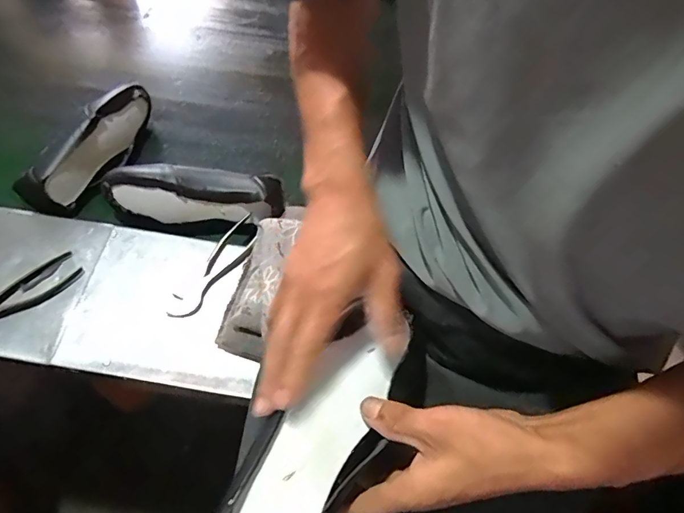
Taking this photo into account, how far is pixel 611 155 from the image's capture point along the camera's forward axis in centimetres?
23.6

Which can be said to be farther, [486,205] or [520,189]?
[486,205]

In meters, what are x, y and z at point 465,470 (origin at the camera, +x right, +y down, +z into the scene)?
(0.082, 0.145, 0.307)

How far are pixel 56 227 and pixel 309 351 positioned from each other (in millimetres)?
544

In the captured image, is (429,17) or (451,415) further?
(451,415)

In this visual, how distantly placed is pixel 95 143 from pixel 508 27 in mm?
679

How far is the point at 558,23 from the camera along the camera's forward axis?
0.727ft

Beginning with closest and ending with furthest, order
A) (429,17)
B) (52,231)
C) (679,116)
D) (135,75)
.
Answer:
(679,116)
(429,17)
(52,231)
(135,75)

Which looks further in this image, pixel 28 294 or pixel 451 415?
pixel 28 294

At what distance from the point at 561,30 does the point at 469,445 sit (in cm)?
25.6

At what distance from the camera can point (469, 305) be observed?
37.4 centimetres

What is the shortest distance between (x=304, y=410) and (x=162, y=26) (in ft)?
3.31

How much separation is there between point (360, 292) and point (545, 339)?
15.9cm

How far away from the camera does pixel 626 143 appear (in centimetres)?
22.9

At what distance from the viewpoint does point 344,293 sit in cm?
34.2

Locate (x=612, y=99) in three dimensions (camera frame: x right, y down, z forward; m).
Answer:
(0.128, -0.075, 0.223)

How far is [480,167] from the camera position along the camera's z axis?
0.31m

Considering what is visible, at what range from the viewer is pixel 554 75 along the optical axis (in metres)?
0.24

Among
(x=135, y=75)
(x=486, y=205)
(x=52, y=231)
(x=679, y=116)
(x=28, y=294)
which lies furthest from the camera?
(x=135, y=75)

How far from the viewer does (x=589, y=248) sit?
0.29 metres

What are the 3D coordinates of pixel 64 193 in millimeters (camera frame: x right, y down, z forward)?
(-446, -100, 679)

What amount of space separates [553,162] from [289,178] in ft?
1.73

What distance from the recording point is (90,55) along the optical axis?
121.4 centimetres
